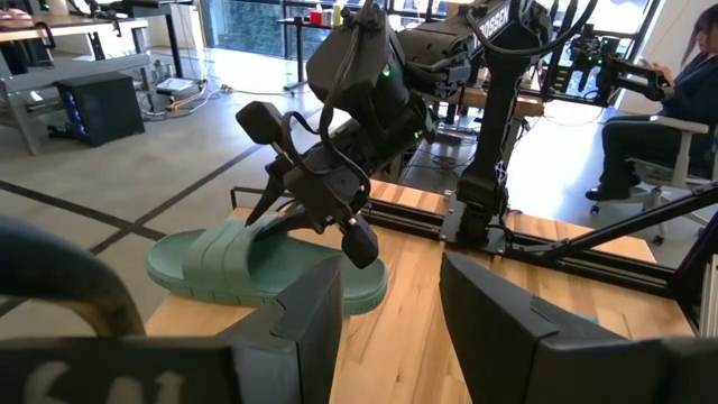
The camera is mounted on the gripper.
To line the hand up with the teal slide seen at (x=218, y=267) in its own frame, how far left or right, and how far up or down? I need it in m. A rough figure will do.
Left 0.16 m, down 0.13 m.
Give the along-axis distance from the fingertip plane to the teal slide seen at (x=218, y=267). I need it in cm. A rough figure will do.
23 cm.
